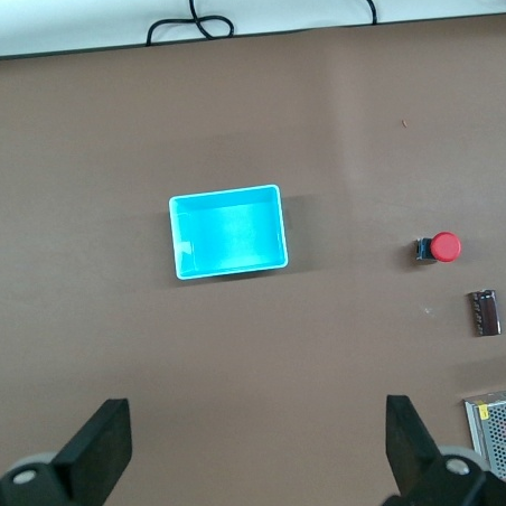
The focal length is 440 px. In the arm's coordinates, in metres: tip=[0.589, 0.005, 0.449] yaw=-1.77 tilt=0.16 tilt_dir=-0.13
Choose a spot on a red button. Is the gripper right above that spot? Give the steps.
Red button: at (444, 244)
Where the gripper would land: (286, 308)
Offset right in the picture ≈ 0.205 m
Offset up in the picture ≈ 0.083 m
Picture right, in the arm's axes = (cos(yaw), sin(yaw)) = (cos(-1.77), sin(-1.77)) = (-0.198, -0.980)
Picture up, in the arm's axes = (-sin(yaw), cos(yaw)) = (0.980, -0.198)
Move = offset right × picture right + offset up × picture up = 0.205 × (-0.198, -0.980) + 0.083 × (0.980, -0.198) = (0.041, -0.217) m
Target = tip + move = (0.589, 0.005) + (0.041, -0.217) = (0.630, -0.212) m
Length of the move = √(0.041² + (-0.217)²) = 0.221 m
Lined up (within 0.02 m)? 0.221 ≥ 0.02, so no
